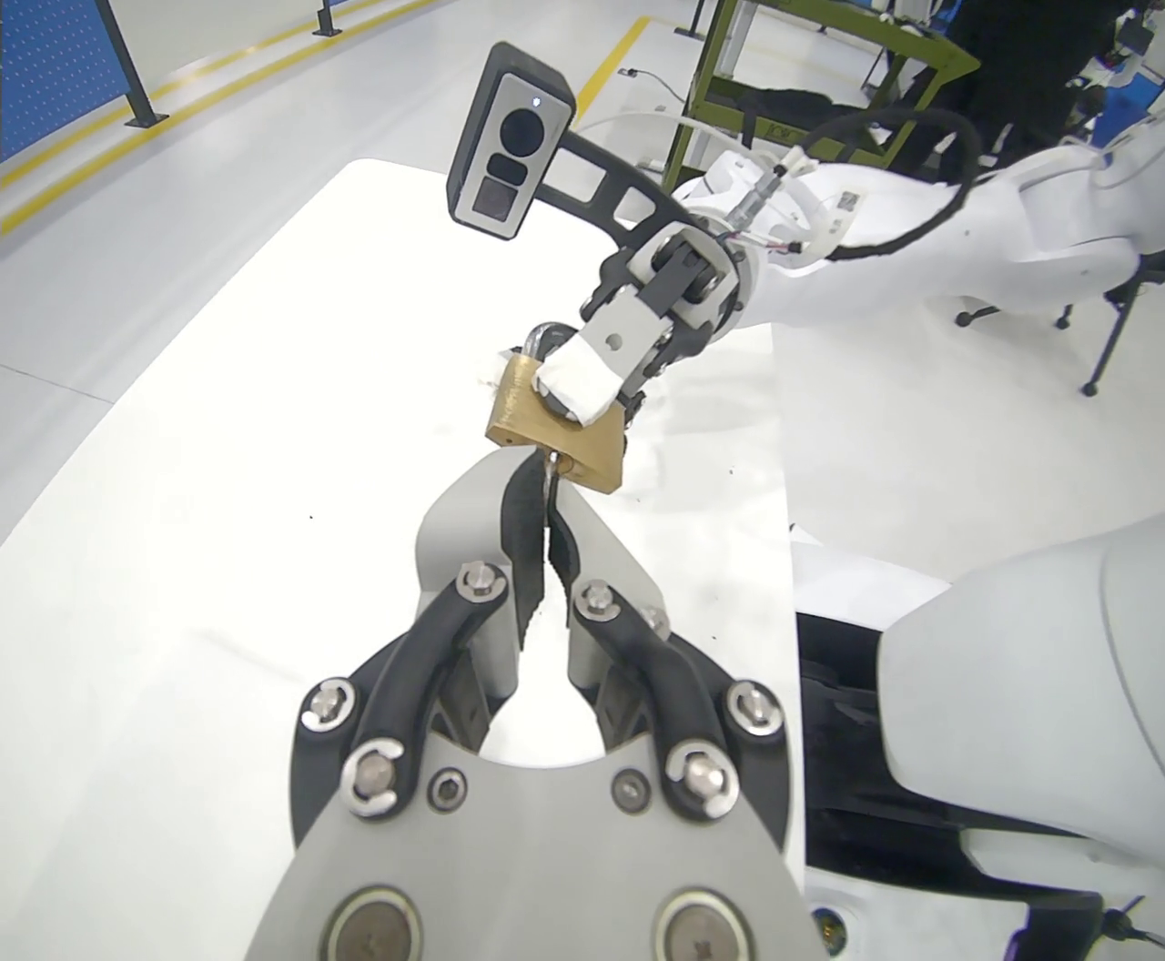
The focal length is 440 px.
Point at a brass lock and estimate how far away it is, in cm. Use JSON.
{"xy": [588, 455], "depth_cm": 13.3}
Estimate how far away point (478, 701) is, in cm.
8.6
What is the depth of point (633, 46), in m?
3.01
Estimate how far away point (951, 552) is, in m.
1.19
